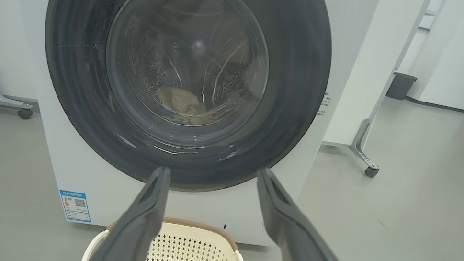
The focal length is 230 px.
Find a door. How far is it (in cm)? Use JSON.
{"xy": [64, 68], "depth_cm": 40.2}
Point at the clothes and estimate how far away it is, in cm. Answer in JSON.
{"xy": [181, 101], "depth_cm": 49.6}
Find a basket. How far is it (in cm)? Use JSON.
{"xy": [193, 255], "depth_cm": 56.6}
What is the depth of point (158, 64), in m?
0.460
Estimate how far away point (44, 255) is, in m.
0.571
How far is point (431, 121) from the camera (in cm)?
226.9
